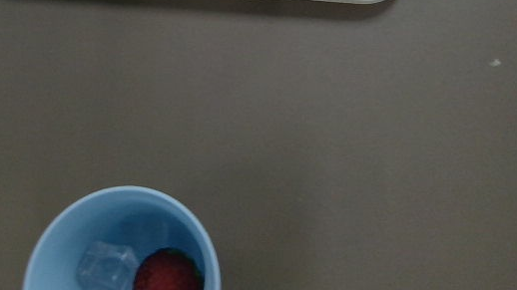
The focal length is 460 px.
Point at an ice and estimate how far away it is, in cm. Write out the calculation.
Pixel: (107, 267)
Edges: (79, 265), (133, 281)
Span in the image = √((133 − 79)² + (281 − 265)²) = 56 px
Actual span ≈ 2.8 cm
Distance from the camera = focal length × actual span / span in the image = 460 × 2.8 / 56 = 23.0 cm
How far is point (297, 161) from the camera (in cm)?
27.3
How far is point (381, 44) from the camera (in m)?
0.292
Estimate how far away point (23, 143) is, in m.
0.282
